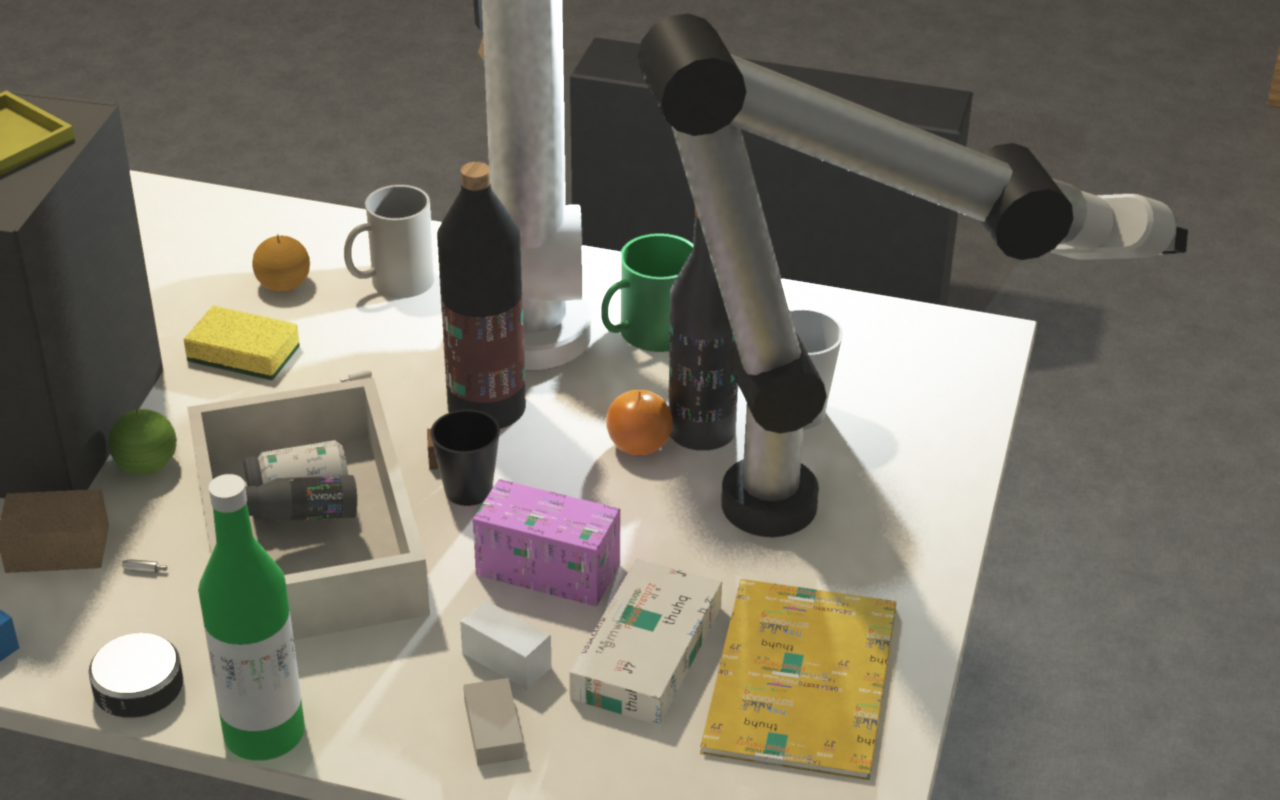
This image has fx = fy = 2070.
What is the depth value of the can at column 136, row 675? Measure in metres.
approximately 1.94 m
depth of the box at column 646, row 641
Measure in metres.
approximately 1.98 m
Which is the more faraway one, pixel column 1054, row 494 or pixel column 313, row 560?
pixel column 1054, row 494
Tell me how far it is between the cup at column 466, row 454 and the can at column 136, row 675. Measure in metres.
approximately 0.40 m
What is the distance between the box at column 646, row 641 and pixel column 815, row 492, measured point to point? Measure in metres.
approximately 0.28 m
What's the difference between how far pixel column 1103, row 265 is and how far pixel column 751, row 468 is from the camera? Measure in metres.
approximately 1.86 m
Looking at this photo, what's the depth of pixel column 794, row 500? Measure in metres.
approximately 2.14 m
At what distance from the camera does pixel column 1278, row 745 appear? Measure in metres.
approximately 3.02 m
